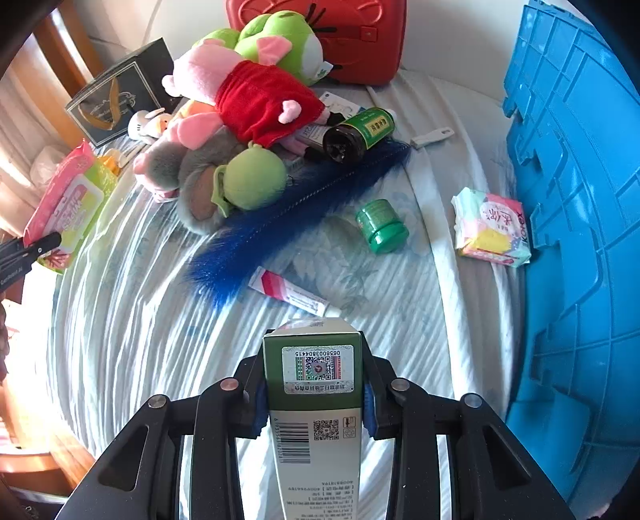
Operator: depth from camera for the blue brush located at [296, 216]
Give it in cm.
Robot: approx. 25.1 centimeters
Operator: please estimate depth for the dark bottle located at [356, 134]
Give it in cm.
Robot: approx. 22.8 centimeters
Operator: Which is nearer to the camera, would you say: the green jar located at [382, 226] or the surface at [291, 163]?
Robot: the green jar located at [382, 226]
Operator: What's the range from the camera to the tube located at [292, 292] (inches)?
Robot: approx. 9.2 inches
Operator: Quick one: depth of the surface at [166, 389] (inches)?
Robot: approx. 8.5 inches
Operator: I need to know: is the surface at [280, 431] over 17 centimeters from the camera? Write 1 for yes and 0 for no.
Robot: 0
